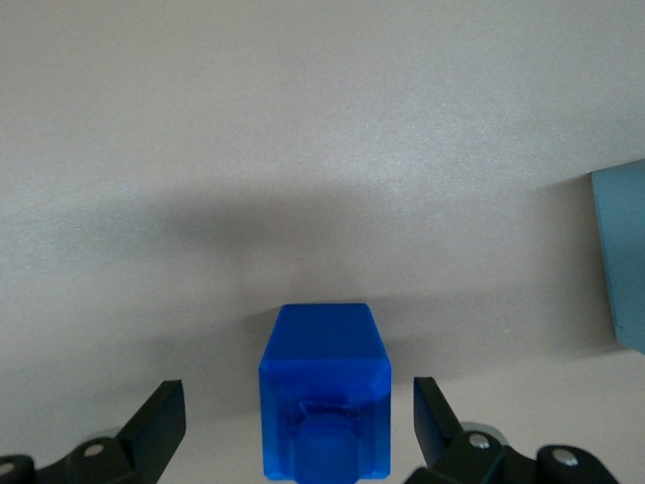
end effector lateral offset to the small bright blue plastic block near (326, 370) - Right by 0.9 cm
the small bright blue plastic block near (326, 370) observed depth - 13.6 cm
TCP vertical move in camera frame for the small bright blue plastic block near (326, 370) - Up
